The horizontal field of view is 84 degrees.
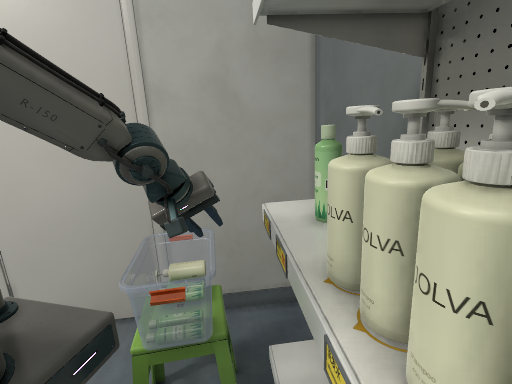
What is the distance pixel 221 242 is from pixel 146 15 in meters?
1.178

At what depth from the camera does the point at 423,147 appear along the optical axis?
206 millimetres

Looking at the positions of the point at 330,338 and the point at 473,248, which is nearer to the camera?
the point at 473,248

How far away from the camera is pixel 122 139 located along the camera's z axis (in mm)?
353

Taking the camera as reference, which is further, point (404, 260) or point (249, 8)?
point (249, 8)

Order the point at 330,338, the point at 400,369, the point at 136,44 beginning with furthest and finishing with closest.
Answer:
the point at 136,44 → the point at 330,338 → the point at 400,369

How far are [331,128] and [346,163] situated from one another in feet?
0.683

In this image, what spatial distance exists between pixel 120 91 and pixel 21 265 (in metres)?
1.067

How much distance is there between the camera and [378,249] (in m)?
0.223

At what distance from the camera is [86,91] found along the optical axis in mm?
326

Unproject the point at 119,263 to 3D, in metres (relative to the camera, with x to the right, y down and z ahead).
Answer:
(-0.755, 0.395, 1.579)

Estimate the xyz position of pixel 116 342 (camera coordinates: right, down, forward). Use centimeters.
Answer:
(-28.8, 31.1, 59.0)

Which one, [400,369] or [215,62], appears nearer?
[400,369]

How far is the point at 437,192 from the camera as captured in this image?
0.159 metres

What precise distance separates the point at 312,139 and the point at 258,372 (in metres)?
1.153

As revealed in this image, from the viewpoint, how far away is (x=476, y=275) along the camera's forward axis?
138 mm

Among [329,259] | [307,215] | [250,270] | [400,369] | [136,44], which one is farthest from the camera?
[250,270]

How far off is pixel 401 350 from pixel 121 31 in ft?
5.184

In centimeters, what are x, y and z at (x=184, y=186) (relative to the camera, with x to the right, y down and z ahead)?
(-11.2, -0.9, 44.9)

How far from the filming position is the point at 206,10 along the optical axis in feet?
4.383

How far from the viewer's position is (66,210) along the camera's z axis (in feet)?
4.855

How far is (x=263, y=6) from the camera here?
0.508 metres

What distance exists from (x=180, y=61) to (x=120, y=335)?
4.773 feet
